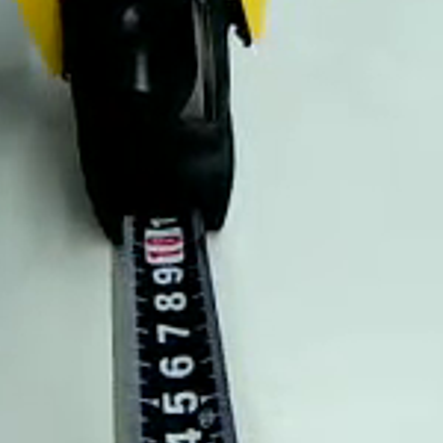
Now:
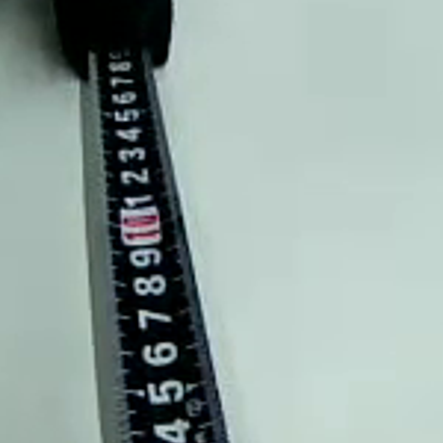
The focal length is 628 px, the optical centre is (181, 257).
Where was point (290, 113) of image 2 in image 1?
[378, 305]
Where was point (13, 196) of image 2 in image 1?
[26, 415]
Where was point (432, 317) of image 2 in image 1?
out of view
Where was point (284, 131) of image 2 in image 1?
[371, 333]
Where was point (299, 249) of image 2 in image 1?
out of view
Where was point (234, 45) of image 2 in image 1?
[305, 197]
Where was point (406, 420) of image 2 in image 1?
out of view
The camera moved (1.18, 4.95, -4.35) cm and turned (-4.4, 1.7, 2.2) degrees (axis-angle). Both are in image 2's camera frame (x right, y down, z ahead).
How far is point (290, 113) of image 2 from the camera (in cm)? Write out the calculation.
In image 1: (378, 305)
Lens distortion: too large to triangulate
Depth ≈ 21.7 cm
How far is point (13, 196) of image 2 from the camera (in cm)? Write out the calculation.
In image 1: (26, 415)
Lens distortion: too large to triangulate
Depth ≈ 19.7 cm
